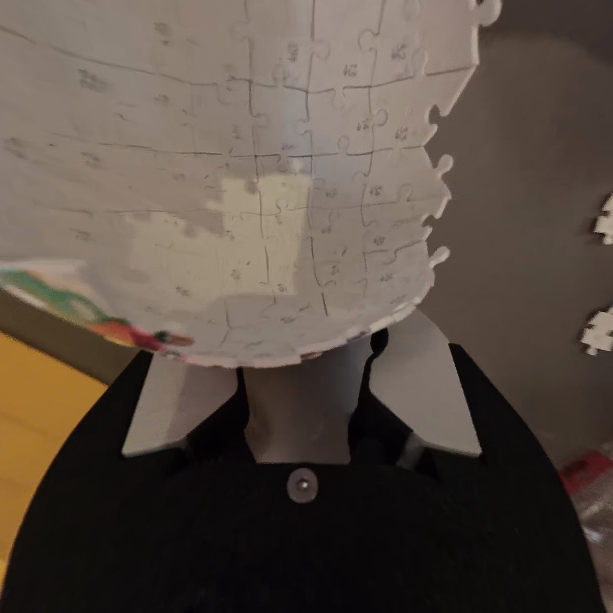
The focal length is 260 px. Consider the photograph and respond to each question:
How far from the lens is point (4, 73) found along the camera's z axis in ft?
0.206

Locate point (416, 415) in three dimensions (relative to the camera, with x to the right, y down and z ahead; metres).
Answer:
(0.028, 0.028, 0.066)

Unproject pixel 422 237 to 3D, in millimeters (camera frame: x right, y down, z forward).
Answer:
(44, -26, 98)

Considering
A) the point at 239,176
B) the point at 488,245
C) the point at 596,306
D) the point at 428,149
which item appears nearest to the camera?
the point at 239,176

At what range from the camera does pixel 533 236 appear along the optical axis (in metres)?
0.175

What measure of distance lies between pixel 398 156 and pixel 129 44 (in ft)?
0.328

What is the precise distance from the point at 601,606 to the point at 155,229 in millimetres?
143

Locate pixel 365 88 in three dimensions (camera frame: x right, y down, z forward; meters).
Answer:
(0.024, -0.087, 0.103)

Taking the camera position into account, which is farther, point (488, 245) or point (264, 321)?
point (488, 245)

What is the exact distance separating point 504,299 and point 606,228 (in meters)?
0.077

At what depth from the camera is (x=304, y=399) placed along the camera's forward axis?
19.9 cm

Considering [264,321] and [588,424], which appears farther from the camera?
[588,424]

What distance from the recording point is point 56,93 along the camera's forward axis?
0.073m

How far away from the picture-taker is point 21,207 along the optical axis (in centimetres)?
6.5

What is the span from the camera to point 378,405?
6.8cm

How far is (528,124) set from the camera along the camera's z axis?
0.154m

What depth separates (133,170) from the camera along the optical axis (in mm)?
95

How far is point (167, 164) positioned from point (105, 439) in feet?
0.325

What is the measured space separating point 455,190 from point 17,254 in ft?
0.662

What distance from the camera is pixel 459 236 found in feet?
0.561

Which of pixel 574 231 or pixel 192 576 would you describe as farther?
pixel 574 231

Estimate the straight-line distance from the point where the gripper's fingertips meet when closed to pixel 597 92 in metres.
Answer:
0.209

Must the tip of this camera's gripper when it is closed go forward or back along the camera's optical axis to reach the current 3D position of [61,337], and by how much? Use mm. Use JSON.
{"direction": "forward", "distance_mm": 26}

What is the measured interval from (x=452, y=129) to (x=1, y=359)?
293 millimetres

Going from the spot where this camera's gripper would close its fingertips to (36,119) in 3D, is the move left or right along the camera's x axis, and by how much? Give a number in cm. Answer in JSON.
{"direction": "left", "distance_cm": 7.2}

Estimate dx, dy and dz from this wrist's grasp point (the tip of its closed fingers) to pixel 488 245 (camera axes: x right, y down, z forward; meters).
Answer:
(0.125, -0.032, 0.031)

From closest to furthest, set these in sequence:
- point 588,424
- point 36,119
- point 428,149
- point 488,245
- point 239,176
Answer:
point 36,119 < point 239,176 < point 428,149 < point 488,245 < point 588,424
